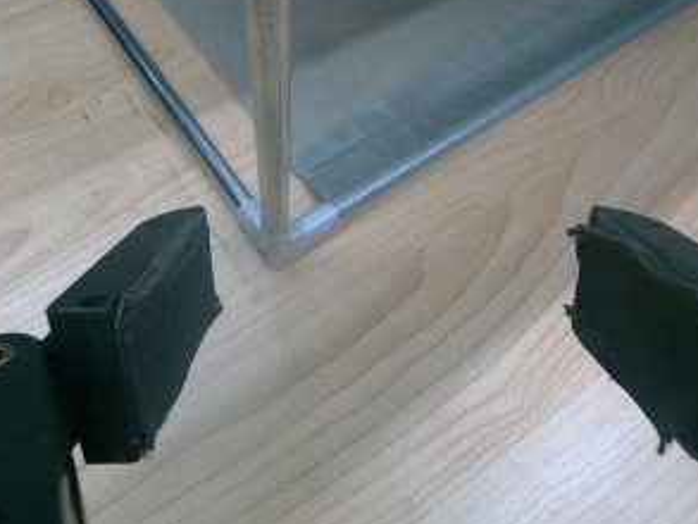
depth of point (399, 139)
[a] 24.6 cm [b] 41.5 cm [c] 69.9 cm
[a] 24.6 cm
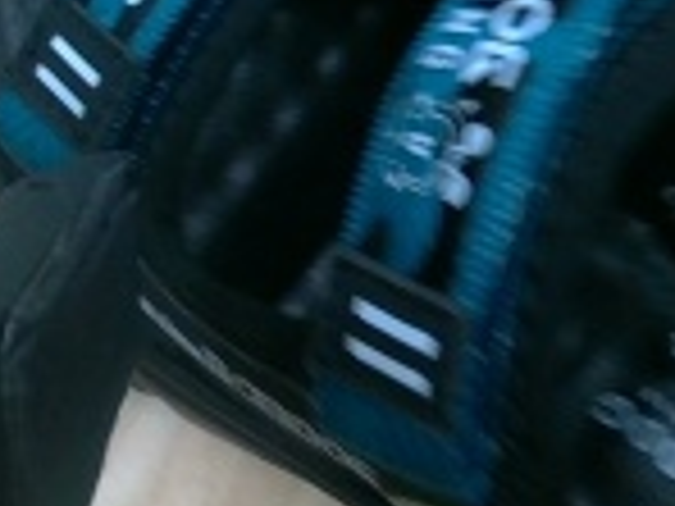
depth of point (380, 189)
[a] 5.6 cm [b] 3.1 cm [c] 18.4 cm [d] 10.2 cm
[d] 10.2 cm
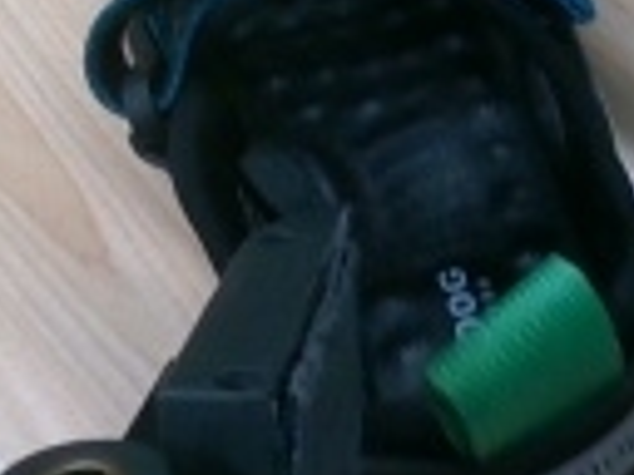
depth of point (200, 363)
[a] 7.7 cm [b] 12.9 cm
[a] 7.7 cm
